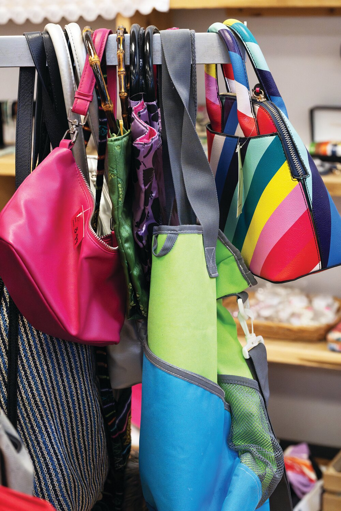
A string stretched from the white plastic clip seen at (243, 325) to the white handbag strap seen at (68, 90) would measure 17 in.
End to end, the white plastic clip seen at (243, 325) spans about 4 in.
